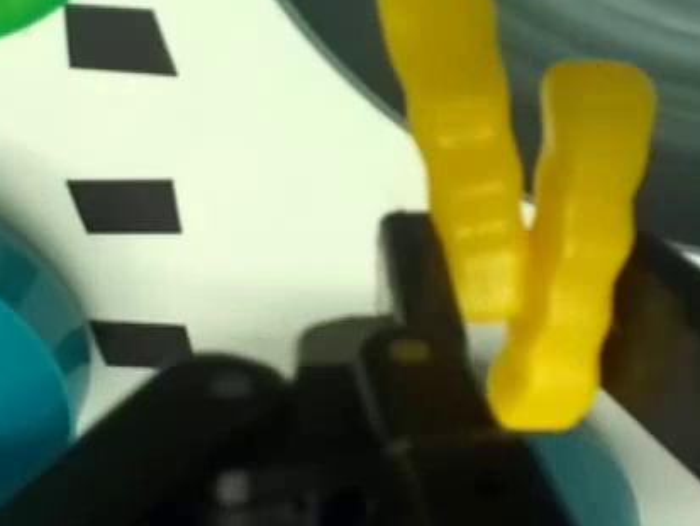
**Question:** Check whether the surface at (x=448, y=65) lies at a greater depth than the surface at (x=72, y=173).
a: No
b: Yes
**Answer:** a

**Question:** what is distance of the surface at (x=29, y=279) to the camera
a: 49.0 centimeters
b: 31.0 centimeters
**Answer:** b

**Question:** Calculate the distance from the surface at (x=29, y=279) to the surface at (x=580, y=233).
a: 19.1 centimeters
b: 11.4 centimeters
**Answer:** a

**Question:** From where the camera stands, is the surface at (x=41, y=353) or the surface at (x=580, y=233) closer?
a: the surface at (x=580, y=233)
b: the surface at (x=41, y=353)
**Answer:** a

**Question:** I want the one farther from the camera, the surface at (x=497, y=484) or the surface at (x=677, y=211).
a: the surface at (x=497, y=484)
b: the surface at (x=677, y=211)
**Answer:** b

